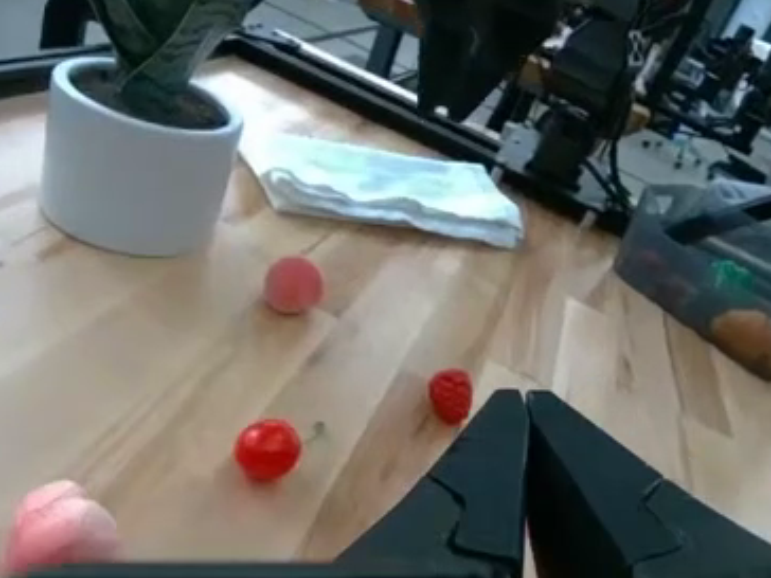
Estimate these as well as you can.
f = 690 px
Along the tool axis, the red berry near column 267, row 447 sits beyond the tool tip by 137 mm.
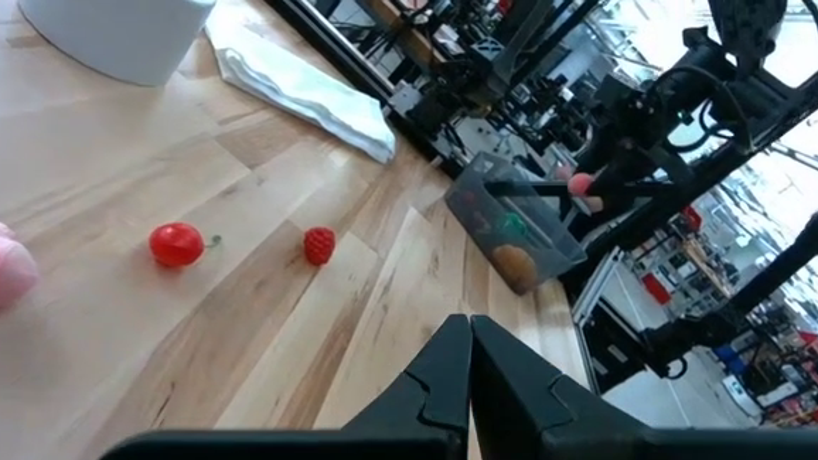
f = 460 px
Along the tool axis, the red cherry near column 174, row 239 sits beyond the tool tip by 131 mm.
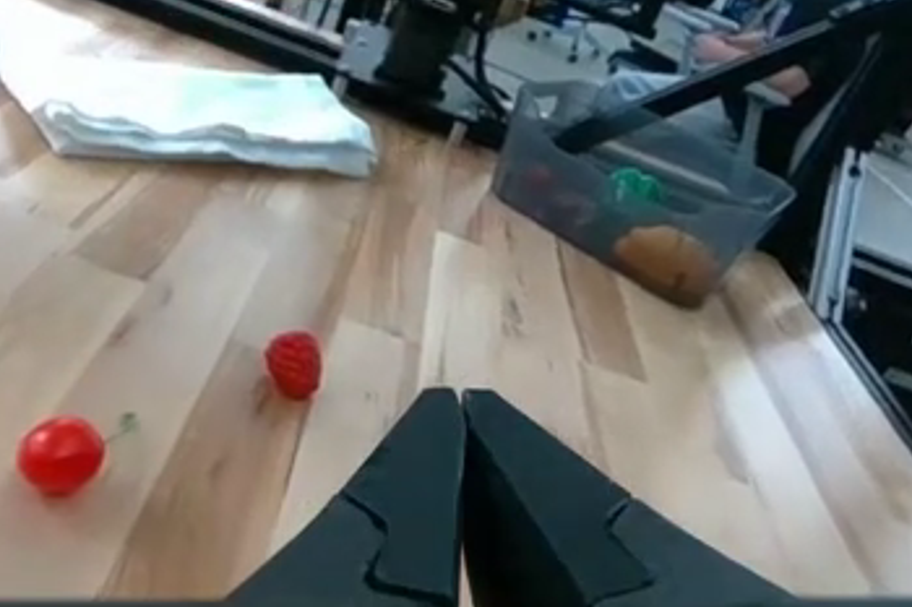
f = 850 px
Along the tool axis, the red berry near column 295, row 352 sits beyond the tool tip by 224 mm.
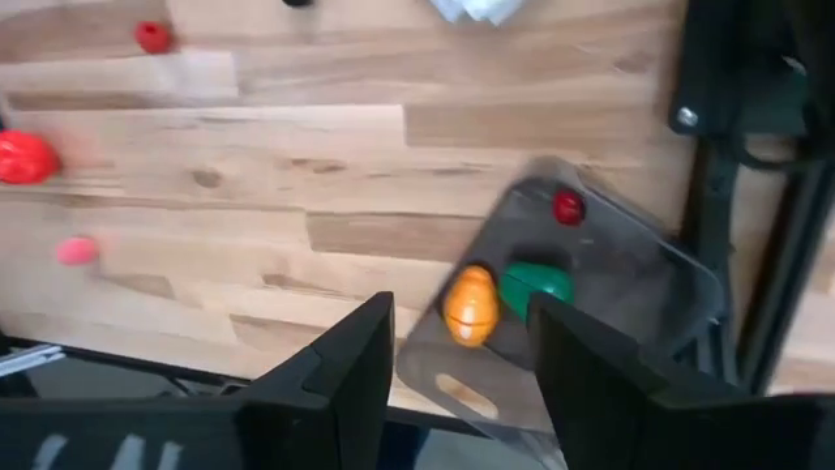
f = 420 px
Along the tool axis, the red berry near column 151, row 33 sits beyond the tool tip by 279 mm.
